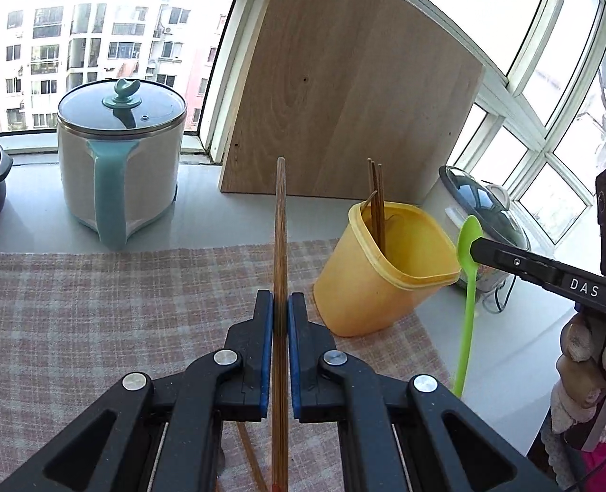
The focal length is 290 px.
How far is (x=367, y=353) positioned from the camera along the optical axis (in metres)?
0.353

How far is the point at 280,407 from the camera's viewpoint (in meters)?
0.110

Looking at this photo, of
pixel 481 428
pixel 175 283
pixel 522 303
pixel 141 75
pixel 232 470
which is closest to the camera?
pixel 481 428

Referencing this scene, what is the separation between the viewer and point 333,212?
540 mm

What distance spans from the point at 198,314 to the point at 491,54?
1021mm

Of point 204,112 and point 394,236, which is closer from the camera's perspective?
point 394,236

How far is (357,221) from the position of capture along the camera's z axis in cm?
29.1

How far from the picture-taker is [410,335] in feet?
1.313

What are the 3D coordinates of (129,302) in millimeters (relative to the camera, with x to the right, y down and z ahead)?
(-184, 64, 271)

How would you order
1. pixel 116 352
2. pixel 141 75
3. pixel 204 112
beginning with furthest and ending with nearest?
1. pixel 204 112
2. pixel 141 75
3. pixel 116 352

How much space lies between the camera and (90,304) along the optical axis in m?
0.245

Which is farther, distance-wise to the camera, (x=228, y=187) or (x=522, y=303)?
(x=522, y=303)

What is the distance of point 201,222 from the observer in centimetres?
39.3

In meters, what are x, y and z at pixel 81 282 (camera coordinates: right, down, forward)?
(-0.244, 0.045, 0.255)

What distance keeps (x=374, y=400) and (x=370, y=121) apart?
50.6 centimetres

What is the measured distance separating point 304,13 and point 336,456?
544 mm

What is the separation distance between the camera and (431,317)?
448 millimetres

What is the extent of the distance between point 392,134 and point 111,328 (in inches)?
22.00

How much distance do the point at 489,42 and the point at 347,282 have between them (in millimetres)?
869

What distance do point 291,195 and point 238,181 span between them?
0.358 ft

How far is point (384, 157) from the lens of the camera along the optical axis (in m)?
0.562

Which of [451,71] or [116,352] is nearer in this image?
[116,352]

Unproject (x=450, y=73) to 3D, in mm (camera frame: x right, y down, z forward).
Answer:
(321, -354, 481)
